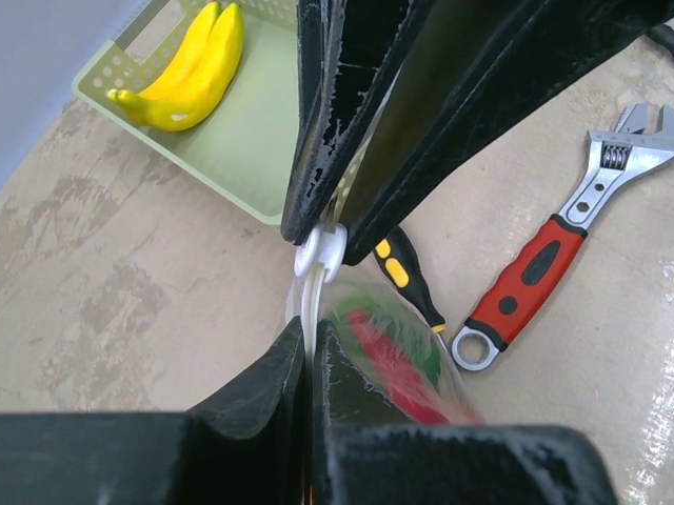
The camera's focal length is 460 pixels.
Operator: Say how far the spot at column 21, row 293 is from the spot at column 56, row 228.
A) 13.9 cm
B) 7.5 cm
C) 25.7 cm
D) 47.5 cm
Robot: B) 7.5 cm
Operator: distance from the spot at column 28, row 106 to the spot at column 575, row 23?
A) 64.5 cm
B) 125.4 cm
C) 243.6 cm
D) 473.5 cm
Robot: A) 64.5 cm
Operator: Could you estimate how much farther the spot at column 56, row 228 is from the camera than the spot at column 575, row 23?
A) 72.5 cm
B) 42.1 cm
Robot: B) 42.1 cm
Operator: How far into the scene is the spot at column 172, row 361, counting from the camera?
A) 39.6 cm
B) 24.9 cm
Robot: A) 39.6 cm
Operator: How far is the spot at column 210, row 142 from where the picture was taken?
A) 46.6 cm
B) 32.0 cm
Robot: A) 46.6 cm
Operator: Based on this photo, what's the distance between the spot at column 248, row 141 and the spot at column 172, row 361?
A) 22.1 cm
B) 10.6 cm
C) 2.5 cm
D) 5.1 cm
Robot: A) 22.1 cm
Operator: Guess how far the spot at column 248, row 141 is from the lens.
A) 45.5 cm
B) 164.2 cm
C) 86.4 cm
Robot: A) 45.5 cm
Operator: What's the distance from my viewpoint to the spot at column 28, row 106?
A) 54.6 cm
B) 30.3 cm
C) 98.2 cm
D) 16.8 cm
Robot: A) 54.6 cm
